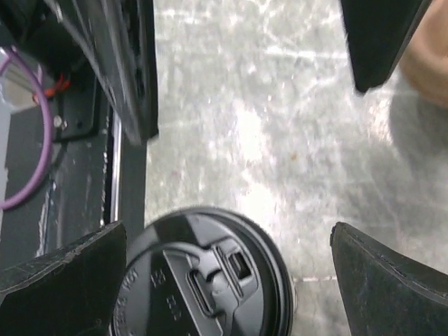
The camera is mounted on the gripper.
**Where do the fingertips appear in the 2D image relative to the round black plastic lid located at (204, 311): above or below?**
The fingertips appear above the round black plastic lid located at (204, 311) in the 2D image.

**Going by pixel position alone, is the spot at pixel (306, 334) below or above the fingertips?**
The spot at pixel (306, 334) appears below the fingertips in the picture.

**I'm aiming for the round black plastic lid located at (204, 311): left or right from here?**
The round black plastic lid located at (204, 311)? left.

